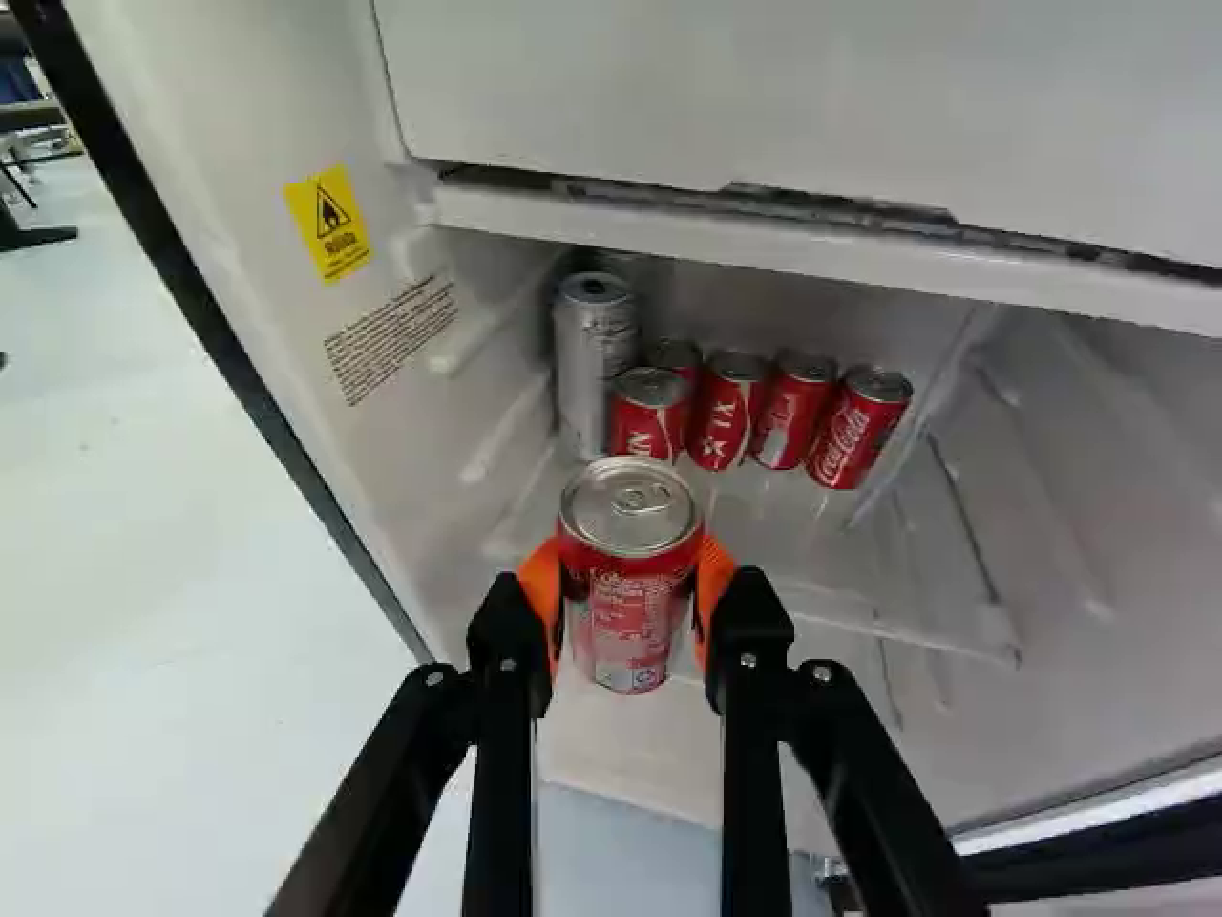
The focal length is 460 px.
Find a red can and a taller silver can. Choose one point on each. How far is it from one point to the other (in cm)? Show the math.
Red can: at (871, 402), depth ≈ 35.3 cm
Taller silver can: at (596, 323), depth ≈ 33.4 cm
Difference in the image plane ≈ 21.9 cm
Depth difference = 35.3 - 33.4 = 1.9 cm
Straight-line distance = √(difference in the image plane² + depth difference²) = √(21.9² + 1.9²) = 22.0 cm
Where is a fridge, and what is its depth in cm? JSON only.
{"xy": [957, 195], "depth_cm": 15.1}
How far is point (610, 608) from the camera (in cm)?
15.9
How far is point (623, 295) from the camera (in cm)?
33.9
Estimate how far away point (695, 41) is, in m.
0.136
